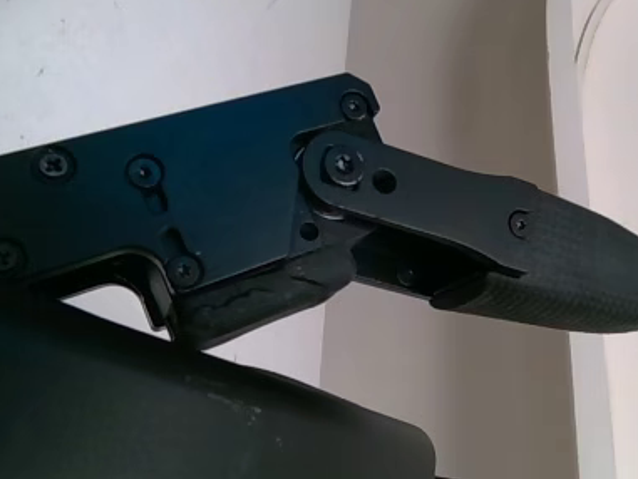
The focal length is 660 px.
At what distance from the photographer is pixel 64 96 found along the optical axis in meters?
0.354

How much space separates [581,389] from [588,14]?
0.438 metres

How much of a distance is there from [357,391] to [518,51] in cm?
42.9

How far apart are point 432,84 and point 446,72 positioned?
21 millimetres

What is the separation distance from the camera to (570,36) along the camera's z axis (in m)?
0.629

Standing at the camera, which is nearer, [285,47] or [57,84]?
[57,84]

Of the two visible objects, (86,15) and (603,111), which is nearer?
(86,15)

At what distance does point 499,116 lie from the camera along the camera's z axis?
74.3cm

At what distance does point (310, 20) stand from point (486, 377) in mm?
424

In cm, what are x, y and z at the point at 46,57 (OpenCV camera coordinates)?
(-13.4, -9.0, 34.2)

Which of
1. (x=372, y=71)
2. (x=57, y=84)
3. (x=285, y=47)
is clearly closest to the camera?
(x=57, y=84)

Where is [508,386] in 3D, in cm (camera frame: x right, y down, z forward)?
(17.8, 13.8, 60.1)

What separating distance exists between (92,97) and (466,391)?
1.387 feet

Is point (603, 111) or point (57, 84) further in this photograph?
point (603, 111)

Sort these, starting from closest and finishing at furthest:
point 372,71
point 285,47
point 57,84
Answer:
point 57,84
point 285,47
point 372,71

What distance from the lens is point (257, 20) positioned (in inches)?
23.58

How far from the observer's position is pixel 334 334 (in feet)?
2.311

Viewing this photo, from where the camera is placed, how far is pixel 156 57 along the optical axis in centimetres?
44.2

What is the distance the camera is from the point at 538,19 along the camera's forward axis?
753 millimetres

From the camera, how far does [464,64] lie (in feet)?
2.564

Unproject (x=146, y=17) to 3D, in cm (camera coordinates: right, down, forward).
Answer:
(-10.8, -14.0, 43.3)

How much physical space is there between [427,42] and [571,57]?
230 millimetres

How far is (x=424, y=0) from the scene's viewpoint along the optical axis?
0.836 m
